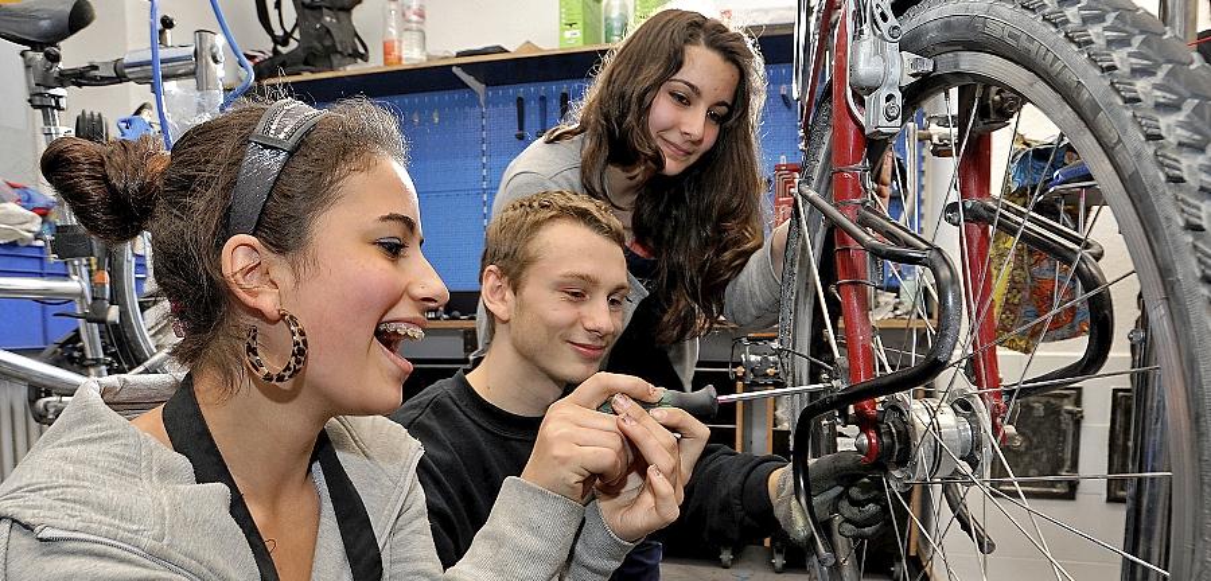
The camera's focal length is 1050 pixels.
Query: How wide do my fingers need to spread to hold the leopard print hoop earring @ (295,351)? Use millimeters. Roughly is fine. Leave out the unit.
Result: 51
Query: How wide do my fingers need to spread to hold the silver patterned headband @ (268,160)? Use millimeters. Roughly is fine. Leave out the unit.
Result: 31
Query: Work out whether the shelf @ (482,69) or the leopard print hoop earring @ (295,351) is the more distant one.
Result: shelf
